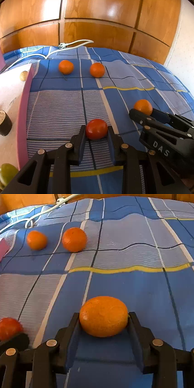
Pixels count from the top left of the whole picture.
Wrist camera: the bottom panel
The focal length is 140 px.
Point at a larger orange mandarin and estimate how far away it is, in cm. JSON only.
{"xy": [103, 316], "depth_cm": 10.0}
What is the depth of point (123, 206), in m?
0.310
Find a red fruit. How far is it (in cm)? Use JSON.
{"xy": [8, 328], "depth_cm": 10.3}
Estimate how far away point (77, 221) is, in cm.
27.7
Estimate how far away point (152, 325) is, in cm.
11.5
